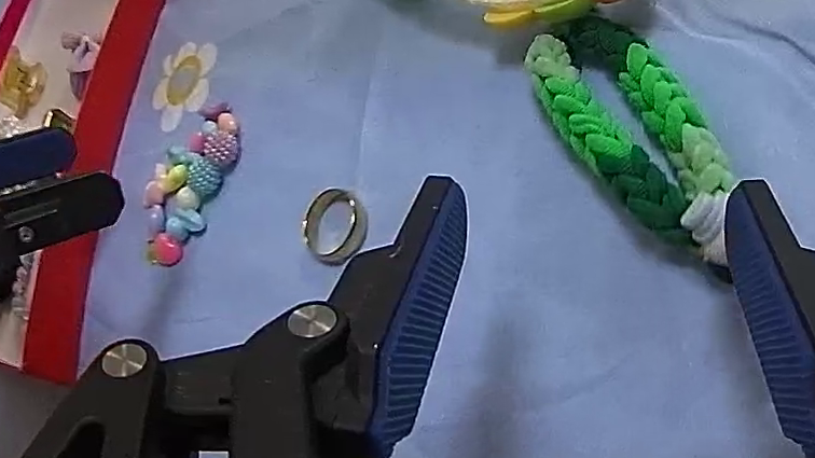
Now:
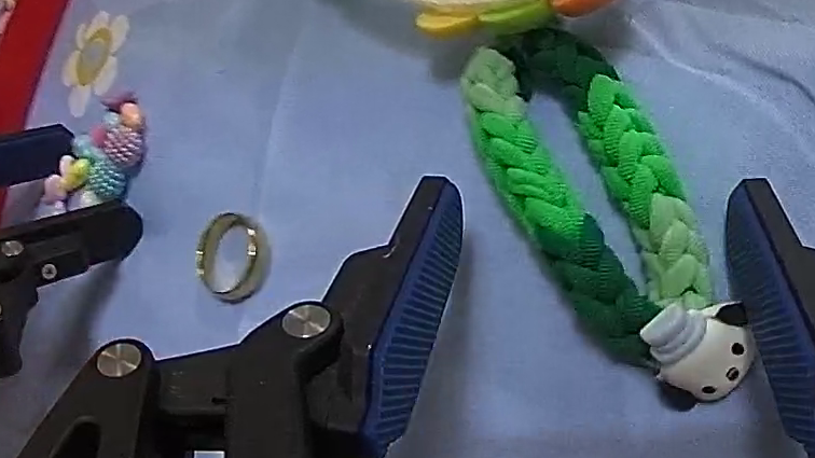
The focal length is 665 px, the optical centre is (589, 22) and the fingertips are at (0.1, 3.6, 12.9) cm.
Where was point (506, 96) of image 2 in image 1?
[563, 65]
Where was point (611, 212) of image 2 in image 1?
[651, 144]
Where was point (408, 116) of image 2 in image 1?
[479, 95]
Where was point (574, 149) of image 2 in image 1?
[618, 102]
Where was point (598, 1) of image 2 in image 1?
out of view
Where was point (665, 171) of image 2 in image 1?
[691, 108]
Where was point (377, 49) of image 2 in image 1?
[450, 46]
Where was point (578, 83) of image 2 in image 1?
[617, 51]
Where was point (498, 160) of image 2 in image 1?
[562, 110]
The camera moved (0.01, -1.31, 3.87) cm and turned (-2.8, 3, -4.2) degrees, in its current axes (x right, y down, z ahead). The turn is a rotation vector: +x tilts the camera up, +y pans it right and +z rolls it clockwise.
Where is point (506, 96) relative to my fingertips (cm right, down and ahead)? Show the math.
In image 1: (563, 65)
Lens distortion: small
Corrected for the turn = (563, 65) rotated by (2.8, -3, 4.2) degrees = (526, 29)
Disparity in y = 29 - 96 = -67 px
Pixels from centre = 29 - 22 = 7 px
Depth = (focal length × move down - pixels from centre × move ahead) / disparity = (665 × (-1.31) - 7 × 3.87) / (-67) = (-871.15 - 27.09) / (-67) = -898.24 / (-67) = 13.4 cm
Right of the camera = (x - centre x) × depth / focal length = (506 - 589) × 13.4 / 665 = -1.7 cm
Down from the camera = (y - centre y) × depth / focal length = (96 - 22) × 13.4 / 665 = 1.5 cm
Offset = (right, down, depth) - fingertips = (-1.7, 1.5, 13.4) - (0.1, 3.6, 12.9) = (-1.8, -2.1, 0.5) cm
Is that point where the fingertips would close? no
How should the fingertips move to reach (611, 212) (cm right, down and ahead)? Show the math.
In image 1: (651, 144)
Lens distortion: small
Corrected for the turn = (651, 144) rotated by (2.8, -3, 4.2) degrees = (608, 113)
Disparity in y = 113 - 212 = -99 px
Pixels from centre = 113 - 22 = 91 px
Depth = (focal length × move down - pixels from centre × move ahead) / disparity = (665 × (-1.31) - 91 × 3.87) / (-99) = (-871.15 - 352.17) / (-99) = -1223.32 / (-99) = 12.4 cm
Right of the camera = (x - centre x) × depth / focal length = (611 - 589) × 12.4 / 665 = 0.4 cm
Down from the camera = (y - centre y) × depth / focal length = (212 - 22) × 12.4 / 665 = 3.5 cm
Offset = (right, down, depth) - fingertips = (0.4, 3.5, 12.4) - (0.1, 3.6, 12.9) = (0.3, -0.1, -0.5) cm
Is that point where the fingertips would close? yes
